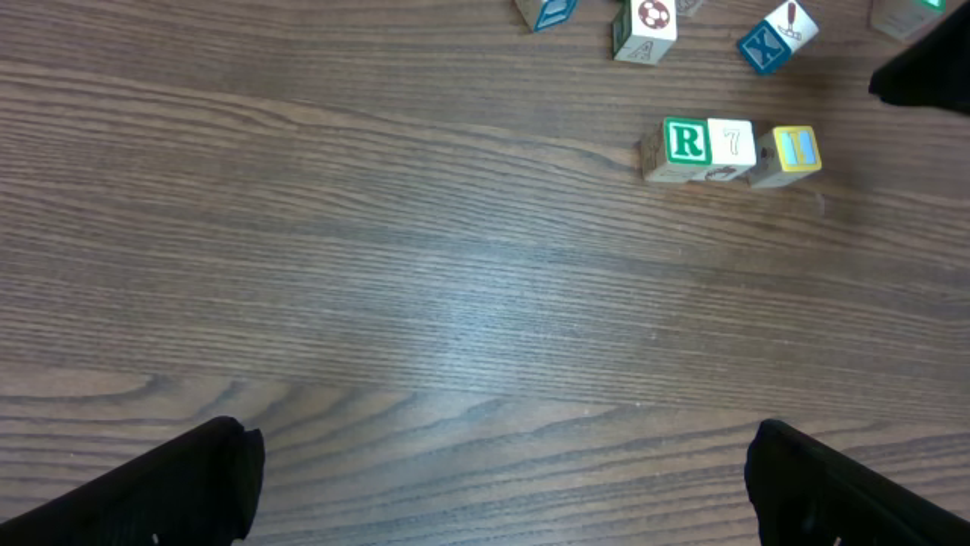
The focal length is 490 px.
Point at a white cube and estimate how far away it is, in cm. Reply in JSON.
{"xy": [644, 23], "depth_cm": 30.6}
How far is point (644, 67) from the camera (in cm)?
33.6
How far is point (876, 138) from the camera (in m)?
0.359
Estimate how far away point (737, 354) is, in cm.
30.9
